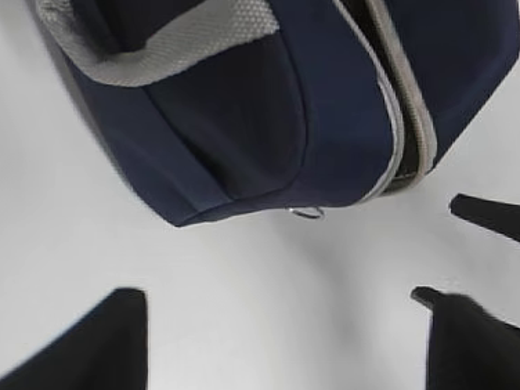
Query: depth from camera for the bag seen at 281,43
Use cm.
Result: Approximately 20.9 cm.
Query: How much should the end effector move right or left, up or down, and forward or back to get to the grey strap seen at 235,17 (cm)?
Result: Go 1.8 cm to the left, 4.6 cm up and 11.4 cm forward.
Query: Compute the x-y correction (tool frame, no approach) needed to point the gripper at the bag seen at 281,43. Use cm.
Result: Shift 0.4 cm to the left and 3.9 cm up.
